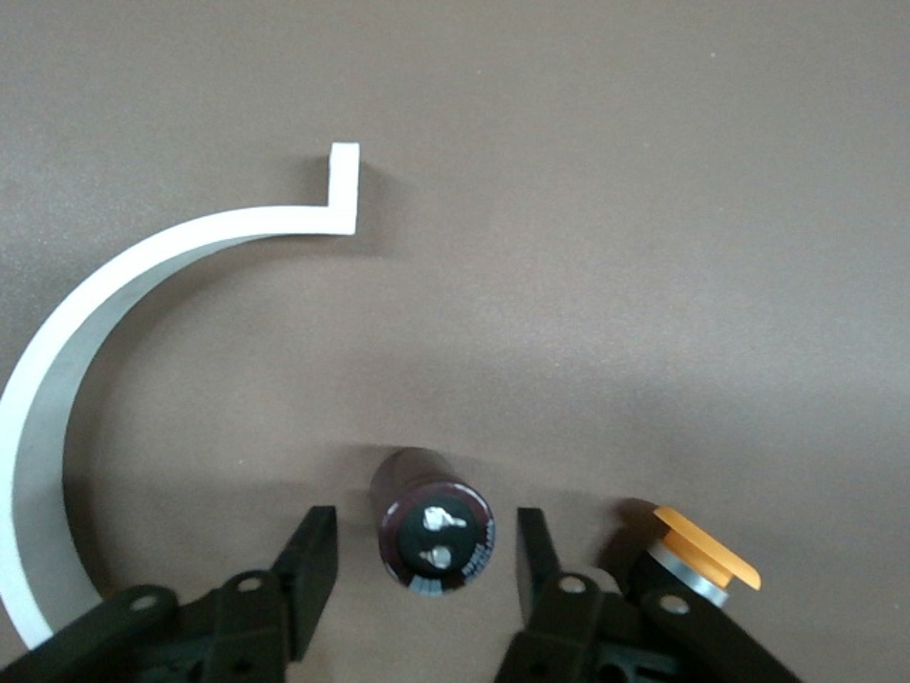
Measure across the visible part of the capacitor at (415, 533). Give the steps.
Actual size ≈ 2.7 cm
Opposite edges: (384, 564), (466, 483)
Size in the image = sqrt((466 - 384)^2 + (564 - 483)^2) = 115 px
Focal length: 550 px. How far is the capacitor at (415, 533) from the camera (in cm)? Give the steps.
Distance from the camera = focal length * actual size / size in the image = 550 * 2.7 / 115 = 12.9 cm
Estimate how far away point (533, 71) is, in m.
0.181
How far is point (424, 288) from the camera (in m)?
0.177
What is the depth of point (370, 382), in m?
0.175
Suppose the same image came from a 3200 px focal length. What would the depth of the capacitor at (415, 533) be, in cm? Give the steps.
Distance from the camera = focal length * actual size / size in the image = 3200 * 2.7 / 115 = 75.1 cm
